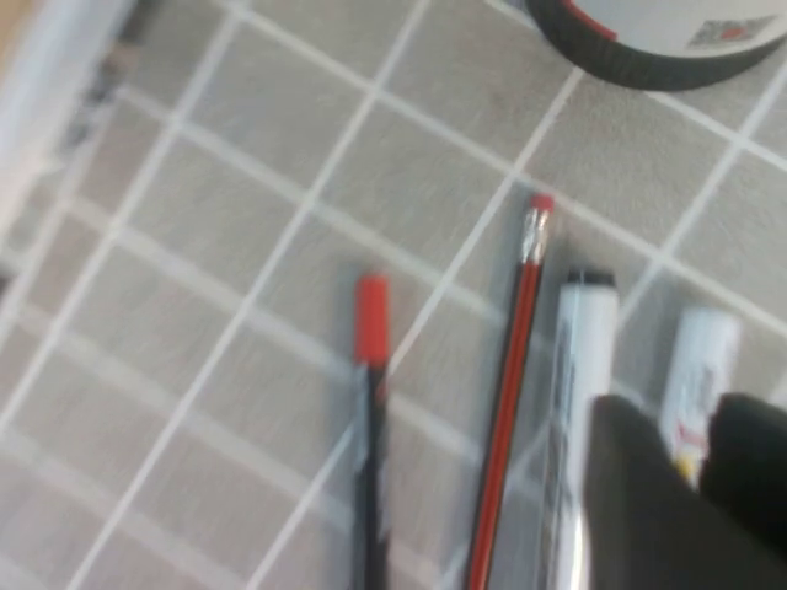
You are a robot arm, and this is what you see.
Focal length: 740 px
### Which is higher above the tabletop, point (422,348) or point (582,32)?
point (582,32)

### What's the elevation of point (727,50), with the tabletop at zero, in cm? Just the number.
3.0

